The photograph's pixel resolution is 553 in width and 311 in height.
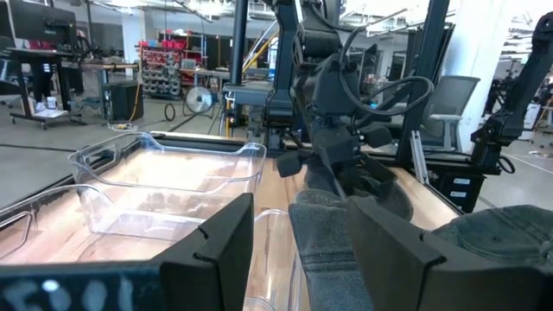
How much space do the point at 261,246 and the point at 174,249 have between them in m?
0.322

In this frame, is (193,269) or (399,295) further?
(399,295)

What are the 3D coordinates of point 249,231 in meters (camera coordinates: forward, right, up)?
(0.090, -0.010, -0.023)

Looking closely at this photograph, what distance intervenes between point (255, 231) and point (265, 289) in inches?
4.22

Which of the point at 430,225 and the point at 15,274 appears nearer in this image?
the point at 15,274

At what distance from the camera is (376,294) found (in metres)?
0.084

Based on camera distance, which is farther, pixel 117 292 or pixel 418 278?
pixel 418 278

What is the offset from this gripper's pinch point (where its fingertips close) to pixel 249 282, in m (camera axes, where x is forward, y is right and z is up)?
(0.202, -0.043, -0.120)

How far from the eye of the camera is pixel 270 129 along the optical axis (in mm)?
733

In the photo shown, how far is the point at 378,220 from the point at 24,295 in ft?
0.257

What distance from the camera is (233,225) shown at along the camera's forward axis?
7.6 centimetres

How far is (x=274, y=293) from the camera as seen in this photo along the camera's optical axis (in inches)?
11.88

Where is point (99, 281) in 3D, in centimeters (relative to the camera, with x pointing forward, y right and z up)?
(3.5, -2.3, -1.6)

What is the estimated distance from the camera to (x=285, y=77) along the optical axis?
0.688 meters

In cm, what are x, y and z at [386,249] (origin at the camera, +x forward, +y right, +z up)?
(7.8, 3.0, -2.5)

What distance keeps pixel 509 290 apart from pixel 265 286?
0.975 feet

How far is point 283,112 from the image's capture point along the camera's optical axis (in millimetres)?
714

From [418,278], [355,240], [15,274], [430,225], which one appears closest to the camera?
[15,274]

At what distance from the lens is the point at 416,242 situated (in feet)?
0.228

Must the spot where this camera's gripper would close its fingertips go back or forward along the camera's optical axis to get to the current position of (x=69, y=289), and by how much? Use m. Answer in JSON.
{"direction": "back", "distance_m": 0.074}

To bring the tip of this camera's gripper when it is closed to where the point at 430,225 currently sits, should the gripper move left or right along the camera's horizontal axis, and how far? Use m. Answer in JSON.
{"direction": "right", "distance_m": 0.266}

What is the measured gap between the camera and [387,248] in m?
0.077

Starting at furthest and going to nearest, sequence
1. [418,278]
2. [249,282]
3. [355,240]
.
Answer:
[249,282] → [355,240] → [418,278]

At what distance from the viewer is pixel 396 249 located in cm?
7.3

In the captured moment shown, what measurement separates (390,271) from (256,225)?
0.354 metres

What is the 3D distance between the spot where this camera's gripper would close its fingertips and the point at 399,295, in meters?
0.046

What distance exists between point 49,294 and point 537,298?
6.6 centimetres
